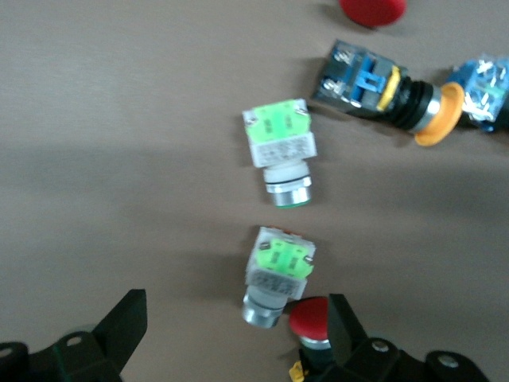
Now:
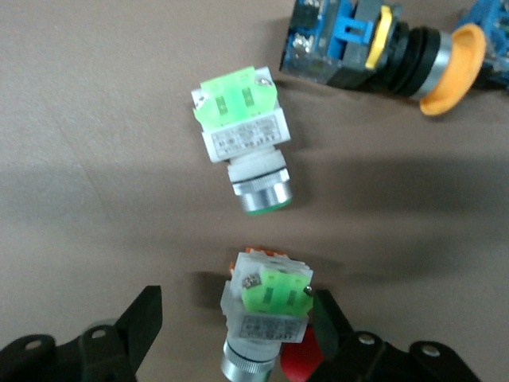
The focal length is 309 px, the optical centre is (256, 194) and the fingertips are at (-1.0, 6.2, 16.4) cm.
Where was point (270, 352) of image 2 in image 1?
[277, 302]
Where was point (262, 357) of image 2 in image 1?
[272, 305]
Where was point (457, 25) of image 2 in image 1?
[446, 81]
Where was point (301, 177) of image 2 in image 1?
[318, 182]
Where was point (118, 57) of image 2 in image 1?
[184, 76]
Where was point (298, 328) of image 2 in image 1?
[297, 287]
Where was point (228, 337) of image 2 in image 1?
[248, 291]
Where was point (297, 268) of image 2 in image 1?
[303, 243]
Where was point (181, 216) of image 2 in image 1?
[221, 202]
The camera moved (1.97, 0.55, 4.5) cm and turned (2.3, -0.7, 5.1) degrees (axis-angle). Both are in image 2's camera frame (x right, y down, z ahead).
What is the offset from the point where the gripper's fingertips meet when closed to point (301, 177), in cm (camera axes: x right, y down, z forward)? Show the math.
Match in image 1: (318, 182)
Lens distortion: small
Corrected for the turn = (318, 182) rotated by (-2.3, 0.7, -5.1) degrees = (321, 189)
Parallax in x = 321 − 301 = 20 px
Pixels from centre = 321 − 256 = 65 px
Depth = (focal length × move right − pixels from centre × move ahead) ÷ parallax = (309 × 1.97 − 65 × 4.5) ÷ 20 = (608.73 − 292.5) ÷ 20 = 316.23 ÷ 20 = 15.8 cm
Right of the camera = (x − centre x) × depth ÷ focal length = (301 − 256) × 15.8 ÷ 309 = 2.3 cm
Down from the camera = (y − centre y) × depth ÷ focal length = (177 − 194) × 15.8 ÷ 309 = -0.9 cm
Offset = (right, down, depth) − fingertips = (2.3, -0.9, 15.8) − (-1.0, 6.2, 16.4) = (3.3, -7.1, -0.6) cm
Would the fingertips close on that exact spot? no
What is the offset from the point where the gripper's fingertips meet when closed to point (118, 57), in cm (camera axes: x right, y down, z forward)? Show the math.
Match in image 1: (184, 76)
Lens distortion: small
Corrected for the turn = (184, 76) rotated by (-2.3, 0.7, -5.1) degrees = (179, 97)
Parallax in x = 179 − 118 = 61 px
Pixels from centre = 179 − 256 = -77 px
Depth = (focal length × move right − pixels from centre × move ahead) ÷ parallax = (309 × 1.97 − (-77) × 4.5) ÷ 61 = (608.73 − (-346.5)) ÷ 61 = 955.23 ÷ 61 = 15.7 cm
Right of the camera = (x − centre x) × depth ÷ focal length = (118 − 256) × 15.7 ÷ 309 = -7.0 cm
Down from the camera = (y − centre y) × depth ÷ focal length = (57 − 194) × 15.7 ÷ 309 = -7.0 cm
Offset = (right, down, depth) − fingertips = (-7.0, -7.0, 15.7) − (-1.0, 6.2, 16.4) = (-6.0, -13.2, -0.7) cm
Would the fingertips close on that exact spot? no
